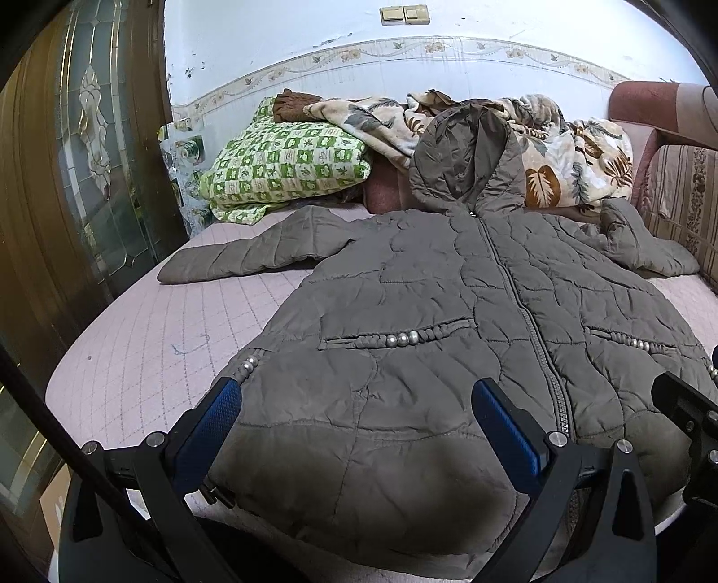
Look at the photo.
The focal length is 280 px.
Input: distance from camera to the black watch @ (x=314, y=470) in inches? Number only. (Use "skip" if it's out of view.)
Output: skip
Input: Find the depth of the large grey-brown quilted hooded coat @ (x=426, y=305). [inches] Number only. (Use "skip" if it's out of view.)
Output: 10.3
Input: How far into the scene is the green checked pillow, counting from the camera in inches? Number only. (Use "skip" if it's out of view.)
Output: 24.2
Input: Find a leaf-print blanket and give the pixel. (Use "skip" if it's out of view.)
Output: (x=561, y=153)
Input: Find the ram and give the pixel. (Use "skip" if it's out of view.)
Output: skip
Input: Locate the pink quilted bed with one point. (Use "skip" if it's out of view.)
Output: (x=144, y=341)
